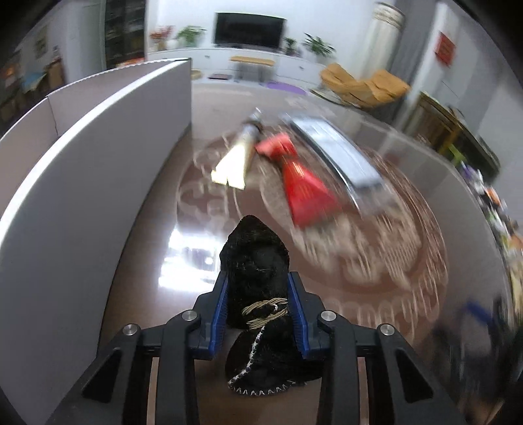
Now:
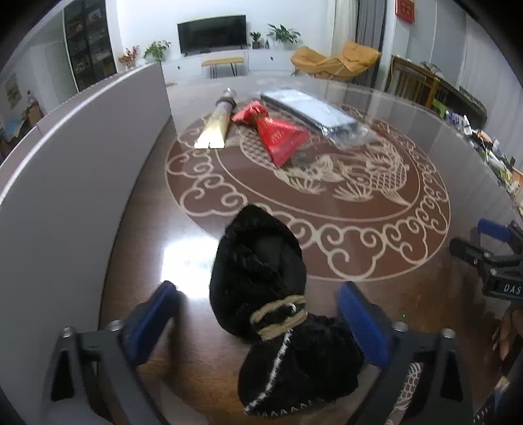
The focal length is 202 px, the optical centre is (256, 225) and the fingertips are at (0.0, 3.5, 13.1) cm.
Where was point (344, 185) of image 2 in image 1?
[356, 262]
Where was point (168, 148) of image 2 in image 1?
[182, 169]
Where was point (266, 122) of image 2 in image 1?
[295, 170]
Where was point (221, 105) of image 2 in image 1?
[248, 129]
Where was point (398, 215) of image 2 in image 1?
[396, 293]
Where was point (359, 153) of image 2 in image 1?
[376, 218]
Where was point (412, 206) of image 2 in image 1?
[412, 288]
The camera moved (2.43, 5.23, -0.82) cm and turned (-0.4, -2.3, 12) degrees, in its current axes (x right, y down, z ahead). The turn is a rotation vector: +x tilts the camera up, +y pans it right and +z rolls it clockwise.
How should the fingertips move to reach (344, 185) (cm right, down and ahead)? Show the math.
Match in image 1: (356, 262)
Lens distortion: too large to triangulate
Estimated depth: about 19.1 cm
Right of the camera: about 9.0 cm
Down from the camera: about -4.1 cm
From the fingertips = (right, down, depth) - fingertips = (9.0, -4.1, 19.1) - (0.0, 3.5, 13.1) = (9.0, -7.6, 6.0) cm
Between the fingers? no
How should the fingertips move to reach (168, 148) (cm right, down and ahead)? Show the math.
Match in image 1: (182, 169)
Lens distortion: too large to triangulate
Estimated depth: about 23.5 cm
Right of the camera: about -11.7 cm
Down from the camera: about -10.2 cm
From the fingertips = (right, down, depth) - fingertips = (-11.7, -10.2, 23.5) - (0.0, 3.5, 13.1) = (-11.7, -13.7, 10.4) cm
Between the fingers? no
